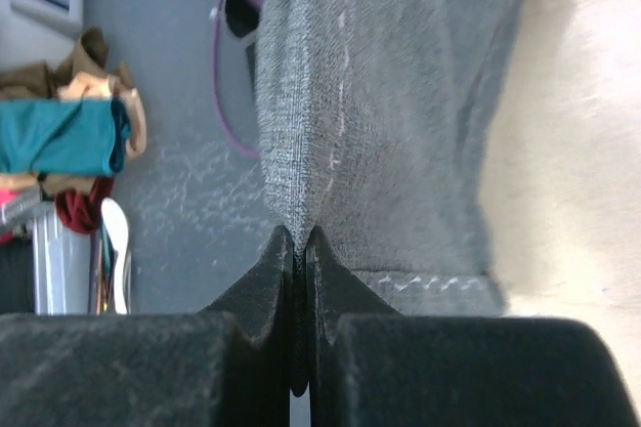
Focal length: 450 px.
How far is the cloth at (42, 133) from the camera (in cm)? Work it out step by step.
Real size ~ 9.1 cm
Edges: (42, 99), (42, 171)
Size in pixels = 171 - 99 = 72 px
Distance from the camera = focal length * real size / size in pixels = 450 * 9.1 / 72 = 56.9 cm
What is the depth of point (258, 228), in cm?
42.2
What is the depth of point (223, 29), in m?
0.480
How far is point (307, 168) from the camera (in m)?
0.128
